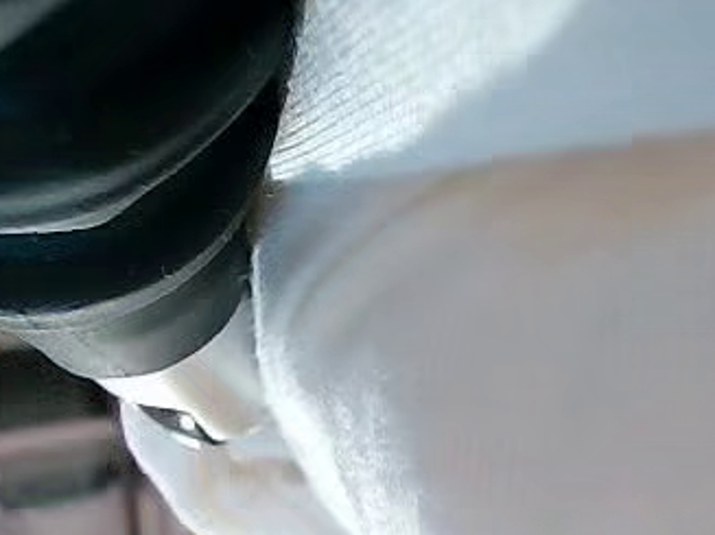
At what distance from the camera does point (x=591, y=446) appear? 74 mm
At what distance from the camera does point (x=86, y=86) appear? 70 mm
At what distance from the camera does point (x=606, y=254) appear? 75 mm
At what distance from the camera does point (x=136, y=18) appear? 69 mm
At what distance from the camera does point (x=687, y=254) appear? 70 mm
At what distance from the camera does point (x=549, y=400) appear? 76 mm
